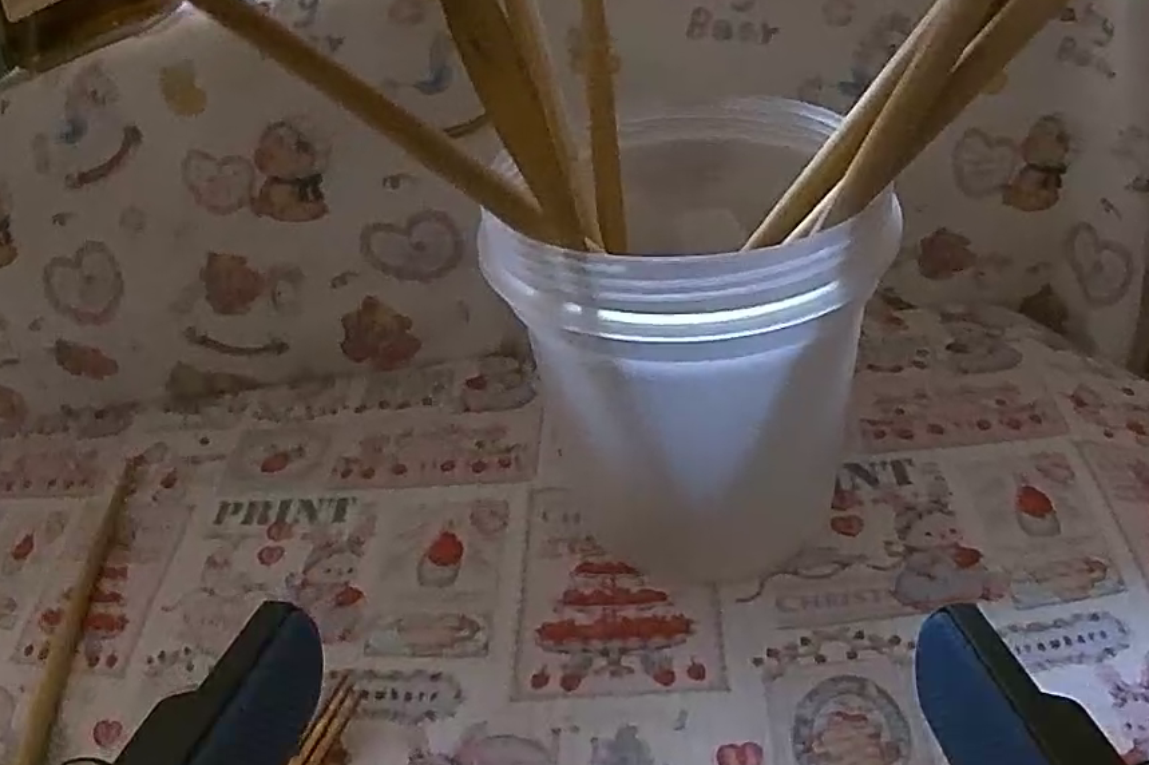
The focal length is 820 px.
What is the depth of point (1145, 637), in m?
0.18
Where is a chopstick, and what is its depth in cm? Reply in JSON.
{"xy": [371, 107], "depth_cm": 12.7}
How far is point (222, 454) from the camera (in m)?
0.28
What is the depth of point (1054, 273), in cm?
28.9
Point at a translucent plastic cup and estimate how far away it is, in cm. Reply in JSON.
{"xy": [698, 360], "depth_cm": 16.2}
